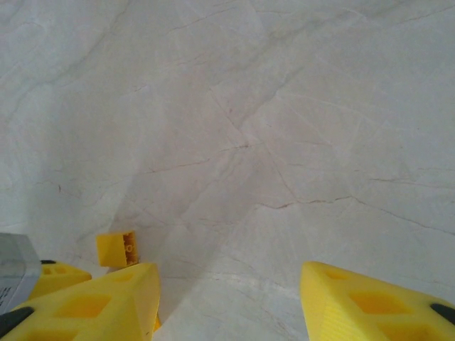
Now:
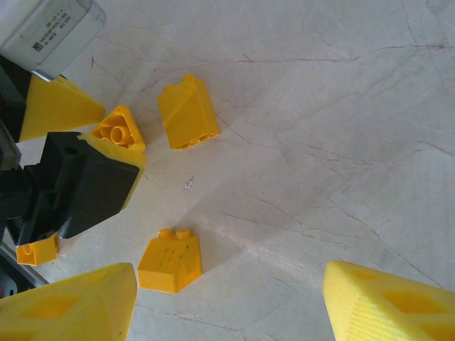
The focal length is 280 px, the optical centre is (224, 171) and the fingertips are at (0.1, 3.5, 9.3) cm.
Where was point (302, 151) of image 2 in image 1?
[197, 223]
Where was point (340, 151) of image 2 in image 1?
[217, 218]
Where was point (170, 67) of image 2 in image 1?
[108, 184]
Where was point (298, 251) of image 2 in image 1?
[213, 292]
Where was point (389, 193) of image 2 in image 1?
[250, 239]
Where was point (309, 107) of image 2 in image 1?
[193, 194]
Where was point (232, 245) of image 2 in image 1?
[174, 299]
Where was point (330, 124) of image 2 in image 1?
[207, 202]
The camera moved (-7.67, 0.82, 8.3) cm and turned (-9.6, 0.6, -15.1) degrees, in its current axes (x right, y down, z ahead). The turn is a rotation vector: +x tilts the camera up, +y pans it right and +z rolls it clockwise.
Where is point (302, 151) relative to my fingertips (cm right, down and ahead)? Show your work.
Match in image 1: (197, 223)
Lens distortion: small
Corrected for the turn = (197, 223) rotated by (9.6, -0.6, 15.1) degrees = (188, 167)
Parallax in x = 188 - 302 = -114 px
Pixels from centre = 188 - 224 = -36 px
Depth = (focal length × move right - pixels from centre × move ahead) / parallax = (280 × (-7.67) - (-36) × 8.3) / (-114) = (-2147.6 - (-298.8)) / (-114) = -1848.8 / (-114) = 16.2 cm
Right of the camera = (x - centre x) × depth / focal length = (302 - 224) × 16.2 / 280 = 4.5 cm
Down from the camera = (y - centre y) × depth / focal length = (151 - 171) × 16.2 / 280 = -1.2 cm
Offset = (right, down, depth) - fingertips = (4.5, -1.2, 16.2) - (0.1, 3.5, 9.3) = (4.4, -4.7, 6.9) cm
If I closed now, would that point be between the fingertips? no
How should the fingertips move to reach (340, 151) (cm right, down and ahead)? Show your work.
Match in image 1: (217, 218)
Lens distortion: small
Corrected for the turn = (217, 218) rotated by (9.6, -0.6, 15.1) degrees = (208, 167)
Parallax in x = 208 - 340 = -132 px
Pixels from centre = 208 - 224 = -16 px
Depth = (focal length × move right - pixels from centre × move ahead) / parallax = (280 × (-7.67) - (-16) × 8.3) / (-132) = (-2147.6 - (-132.8)) / (-132) = -2014.8 / (-132) = 15.3 cm
Right of the camera = (x - centre x) × depth / focal length = (340 - 224) × 15.3 / 280 = 6.3 cm
Down from the camera = (y - centre y) × depth / focal length = (151 - 171) × 15.3 / 280 = -1.1 cm
Offset = (right, down, depth) - fingertips = (6.3, -1.1, 15.3) - (0.1, 3.5, 9.3) = (6.2, -4.6, 6.0) cm
If I closed now, would that point be between the fingertips? no
